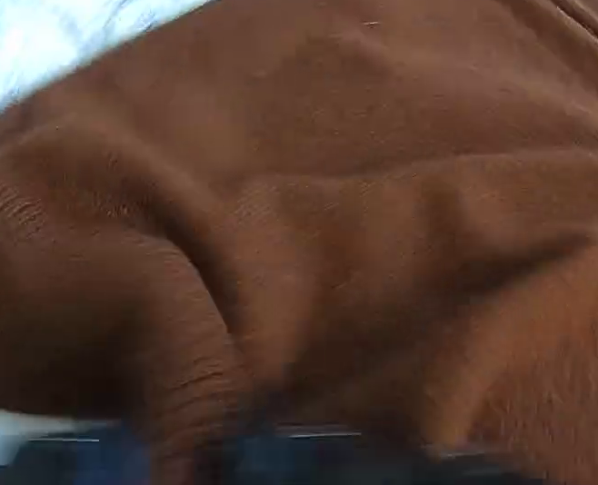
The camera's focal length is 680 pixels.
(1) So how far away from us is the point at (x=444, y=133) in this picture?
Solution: About 8.0 inches.
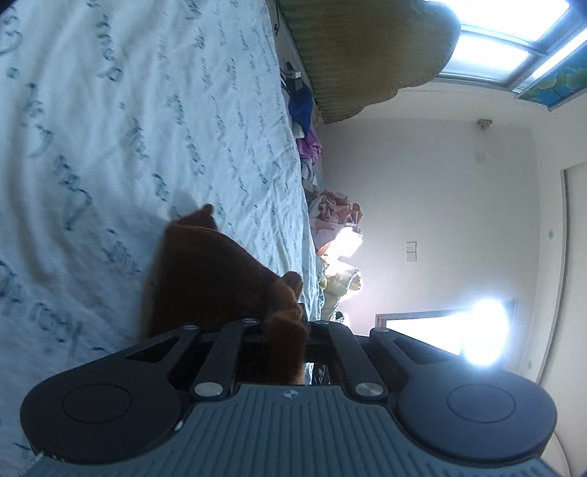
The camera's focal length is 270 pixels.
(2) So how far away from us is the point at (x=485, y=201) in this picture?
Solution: About 80.0 inches.
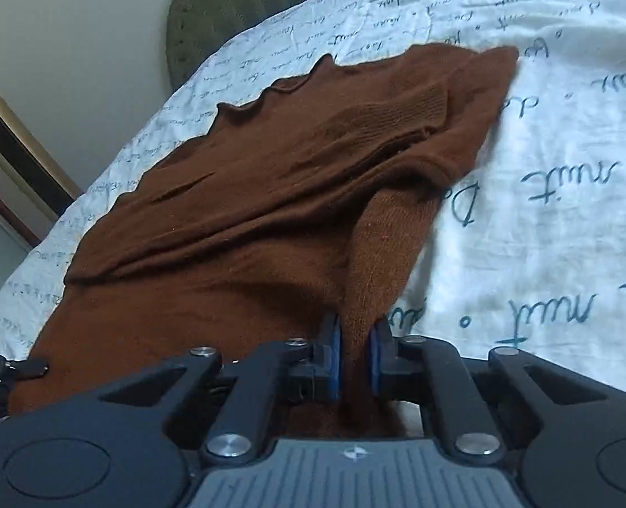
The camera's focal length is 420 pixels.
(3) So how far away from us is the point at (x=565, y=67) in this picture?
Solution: About 8.1 inches.
